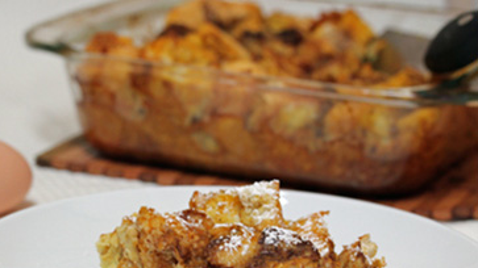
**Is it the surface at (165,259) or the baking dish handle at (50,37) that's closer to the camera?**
surface at (165,259)

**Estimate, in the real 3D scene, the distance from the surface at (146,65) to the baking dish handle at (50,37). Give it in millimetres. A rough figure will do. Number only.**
93

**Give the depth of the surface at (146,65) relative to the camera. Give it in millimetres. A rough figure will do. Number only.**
798

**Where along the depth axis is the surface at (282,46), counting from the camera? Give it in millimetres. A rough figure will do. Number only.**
881

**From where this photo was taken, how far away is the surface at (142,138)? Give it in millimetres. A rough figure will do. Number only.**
824

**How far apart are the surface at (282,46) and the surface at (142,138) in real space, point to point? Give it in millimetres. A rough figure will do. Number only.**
120

